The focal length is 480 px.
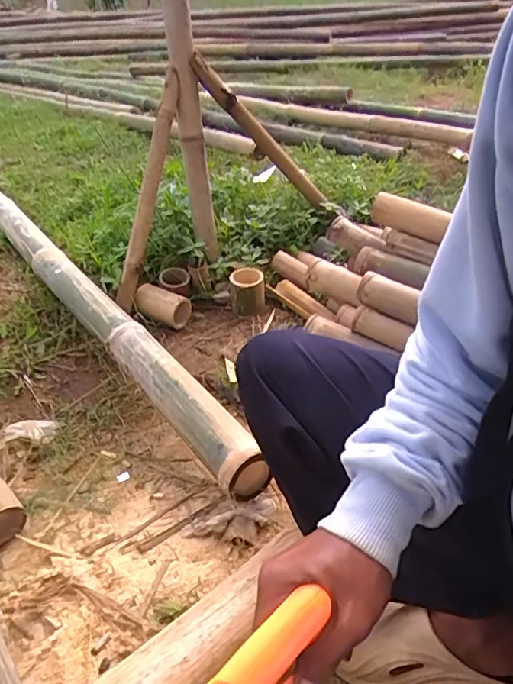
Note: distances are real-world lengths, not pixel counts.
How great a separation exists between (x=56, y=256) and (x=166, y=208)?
29.1 cm

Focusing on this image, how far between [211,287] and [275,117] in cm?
117.4

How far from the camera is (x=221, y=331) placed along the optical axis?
1138 mm

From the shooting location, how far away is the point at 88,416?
0.926m

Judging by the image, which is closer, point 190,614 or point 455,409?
point 455,409

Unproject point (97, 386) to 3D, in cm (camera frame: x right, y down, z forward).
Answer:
(-32.6, 9.2, 99.1)

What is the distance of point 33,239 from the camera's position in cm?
118.2

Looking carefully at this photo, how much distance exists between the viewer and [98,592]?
2.102ft

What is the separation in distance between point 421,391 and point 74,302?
33.76 inches

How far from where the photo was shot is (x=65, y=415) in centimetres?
92.5

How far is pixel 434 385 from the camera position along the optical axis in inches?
14.58

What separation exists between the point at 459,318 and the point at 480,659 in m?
0.368

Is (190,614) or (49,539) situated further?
(49,539)

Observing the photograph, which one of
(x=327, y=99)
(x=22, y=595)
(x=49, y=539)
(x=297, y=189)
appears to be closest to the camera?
(x=22, y=595)

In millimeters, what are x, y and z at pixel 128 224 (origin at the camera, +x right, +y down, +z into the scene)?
(-325, -298, 1229)

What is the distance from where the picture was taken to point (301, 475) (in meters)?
0.499

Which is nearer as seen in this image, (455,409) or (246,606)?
(455,409)

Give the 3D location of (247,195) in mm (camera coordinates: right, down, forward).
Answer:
(-25, -422, 1388)

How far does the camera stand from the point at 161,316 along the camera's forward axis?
112.2 centimetres

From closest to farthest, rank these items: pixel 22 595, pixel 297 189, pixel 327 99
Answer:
pixel 22 595, pixel 297 189, pixel 327 99

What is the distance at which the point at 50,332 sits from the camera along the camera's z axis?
1.112m

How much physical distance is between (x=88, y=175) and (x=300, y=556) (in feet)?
5.408

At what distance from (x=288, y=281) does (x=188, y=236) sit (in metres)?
0.283
